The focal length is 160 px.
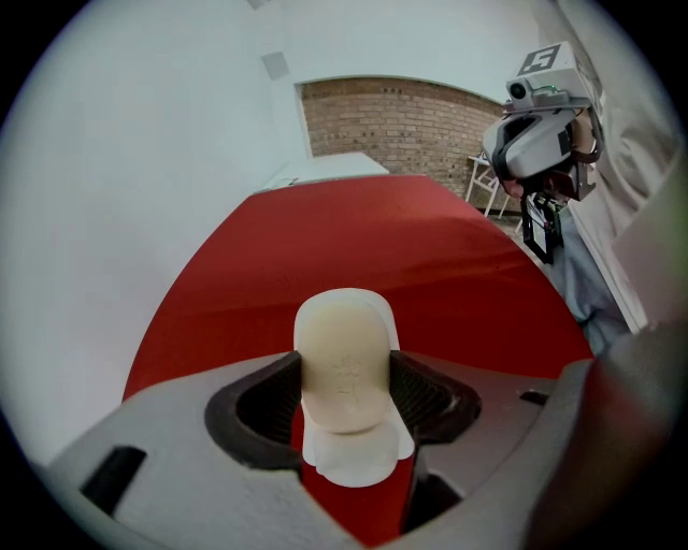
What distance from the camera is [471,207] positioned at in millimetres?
390

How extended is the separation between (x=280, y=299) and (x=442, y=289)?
239 mm

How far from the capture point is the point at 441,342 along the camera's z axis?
165 millimetres

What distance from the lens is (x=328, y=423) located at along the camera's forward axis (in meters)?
0.080

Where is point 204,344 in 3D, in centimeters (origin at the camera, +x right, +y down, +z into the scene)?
(-20.1, 10.1, 18.1)

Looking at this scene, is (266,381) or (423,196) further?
(423,196)

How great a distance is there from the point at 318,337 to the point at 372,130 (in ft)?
6.240

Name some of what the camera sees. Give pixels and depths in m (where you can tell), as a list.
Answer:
- soap (343,362): 0.081 m
- dish (355,462)

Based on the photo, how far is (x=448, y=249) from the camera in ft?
0.892

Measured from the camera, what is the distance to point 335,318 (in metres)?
0.087

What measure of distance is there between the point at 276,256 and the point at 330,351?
0.872 ft

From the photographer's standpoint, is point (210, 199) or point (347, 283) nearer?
point (347, 283)

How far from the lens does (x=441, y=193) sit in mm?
464

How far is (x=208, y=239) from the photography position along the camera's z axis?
39.8 centimetres

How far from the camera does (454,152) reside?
1.389 metres

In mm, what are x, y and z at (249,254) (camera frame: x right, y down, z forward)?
(-202, -44, 319)

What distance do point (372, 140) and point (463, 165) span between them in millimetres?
1181

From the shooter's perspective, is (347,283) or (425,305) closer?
(425,305)
